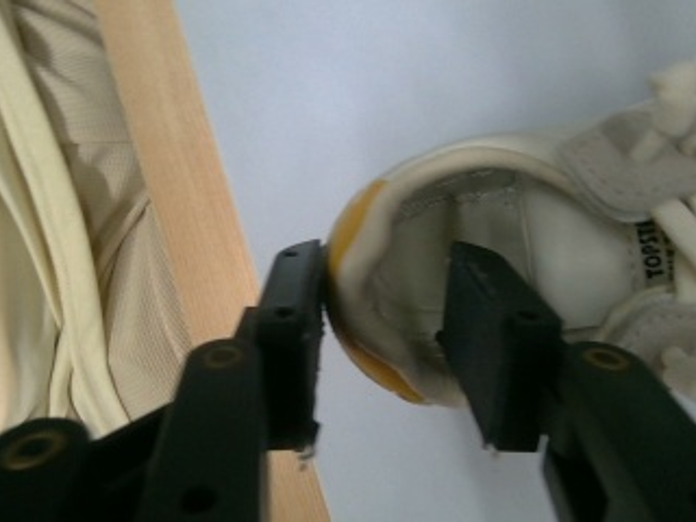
Determine whether the surface at 235,151 or the surface at 146,259 is closer to the camera. The surface at 235,151
In terms of distance from the camera, does the surface at 296,486 exceed the surface at 31,212? No
How far from the surface at 477,33 is the surface at 296,486? I need it in cm. Roughly 16.7 cm
Which sits further from the lens, the surface at 477,33 or the surface at 127,375? The surface at 127,375
depth of the surface at 388,114
I need it in cm. Roughly 15.2 cm
Between the surface at 31,212 and the surface at 127,375, what's the distance? I need it in cm. Roughly 9.2 cm
